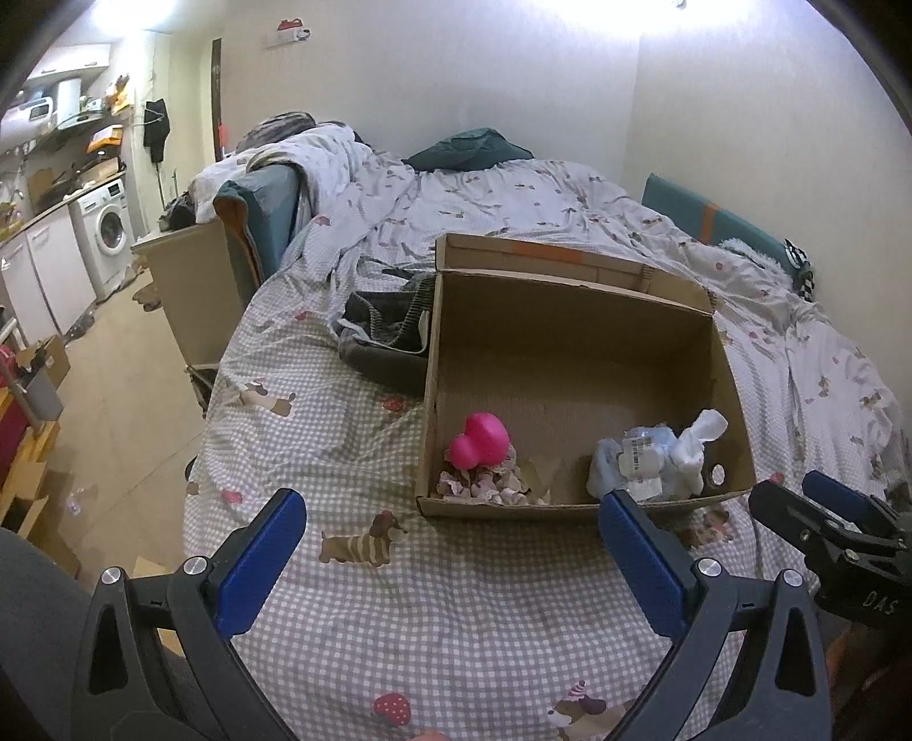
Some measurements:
<question>depth from camera for the box at (577, 346)
Roughly is fine.</question>
<answer>0.36 m</answer>
<question>0.02 m of clearance, enough for the pink soft toy at (485, 441)? Answer yes or no.</question>
<answer>no</answer>
